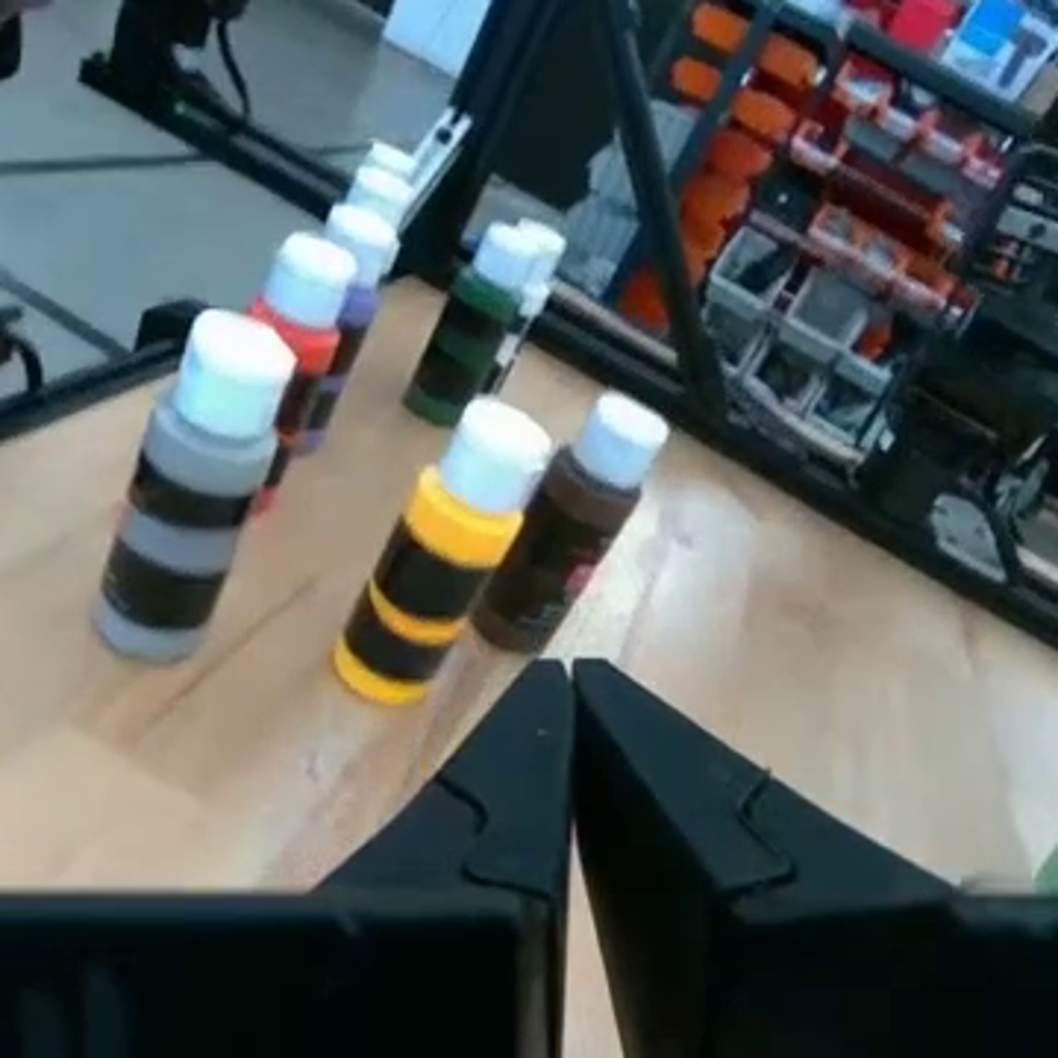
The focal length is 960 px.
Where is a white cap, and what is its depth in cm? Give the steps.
Pixel: (498, 454)
Opposite edges: (471, 506), (519, 412)
Size in pixels = √((519 - 471)² + (506 - 412)²) = 106 px
Actual size ≈ 3.0 cm
Distance = focal length · actual size / size in pixels = 960 · 3.0 / 106 = 27.2 cm
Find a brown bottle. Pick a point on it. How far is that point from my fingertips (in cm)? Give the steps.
Where the fingertips would meet: pixel (563, 696), depth ≈ 10.9 cm
Brown bottle: pixel (589, 495), depth ≈ 31.9 cm
Forward = object depth - fingertip depth = 31.9 - 10.9 = 21.0 cm
Right of the fingertips ≈ 2.9 cm
Down from the fingertips ≈ -3.1 cm
Total distance = √(forward² + right² + down²) = √(21.0² + 2.9² + (-3.1)²) = 21.4 cm
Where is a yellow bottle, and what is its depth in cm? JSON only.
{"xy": [462, 512], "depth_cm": 27.0}
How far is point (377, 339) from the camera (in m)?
0.535
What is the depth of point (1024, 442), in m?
0.579
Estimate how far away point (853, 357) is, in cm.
218.4
